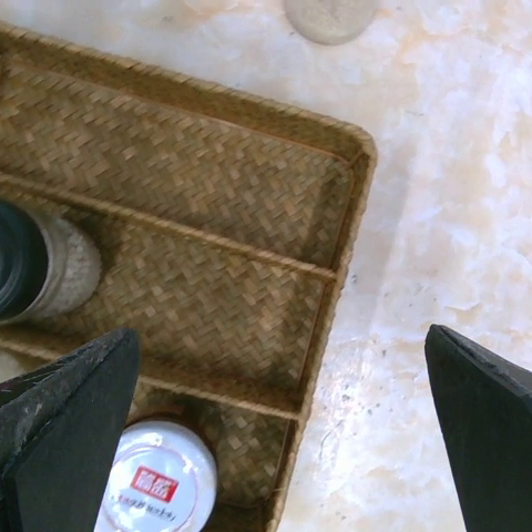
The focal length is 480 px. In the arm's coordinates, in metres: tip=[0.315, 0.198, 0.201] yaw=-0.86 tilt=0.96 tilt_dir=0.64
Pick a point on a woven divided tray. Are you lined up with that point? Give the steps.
Woven divided tray: at (211, 180)
Going straight down, the gripper lands at: (260, 322)
Gap right in the image ≈ -0.035 m
Gap up in the image ≈ 0.099 m
Image right, in the arm's axes = (cos(yaw), sin(yaw)) = (cos(-0.86), sin(-0.86)) = (0.652, -0.758)
Image up, in the arm's axes = (-sin(yaw), cos(yaw)) = (0.758, 0.652)
Move = gap right * image right + gap up * image up = -0.035 * (0.652, -0.758) + 0.099 * (0.758, 0.652) = (0.052, 0.091) m
Goal = tip + move = (0.315, 0.198) + (0.052, 0.091) = (0.367, 0.289) m
Distance to move = sqrt(0.052^2 + 0.091^2) = 0.105 m
Lined up (within 0.02 m)? 0.105 >= 0.02, so no
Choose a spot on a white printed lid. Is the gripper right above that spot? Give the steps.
White printed lid: at (159, 498)
Going straight down, the gripper lands at: (260, 322)
Gap right in the image ≈ -0.051 m
Gap up in the image ≈ -0.081 m
Image right, in the arm's axes = (cos(yaw), sin(yaw)) = (cos(-0.86), sin(-0.86)) = (0.652, -0.758)
Image up, in the arm's axes = (-sin(yaw), cos(yaw)) = (0.758, 0.652)
Move = gap right * image right + gap up * image up = -0.051 * (0.652, -0.758) + (-0.081) * (0.758, 0.652) = (-0.095, -0.014) m
Goal = tip + move = (0.315, 0.198) + (-0.095, -0.014) = (0.220, 0.184) m
Distance to move = sqrt((-0.095)^2 + (-0.014)^2) = 0.096 m
Lined up (within 0.02 m)? 0.096 >= 0.02, so no
